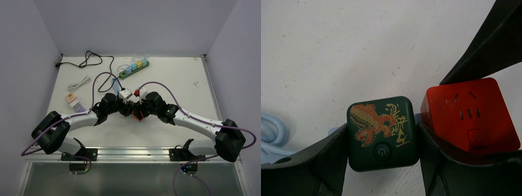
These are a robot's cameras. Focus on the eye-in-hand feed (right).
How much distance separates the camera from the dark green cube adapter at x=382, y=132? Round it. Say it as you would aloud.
twelve centimetres
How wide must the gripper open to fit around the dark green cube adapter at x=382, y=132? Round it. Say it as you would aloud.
five centimetres
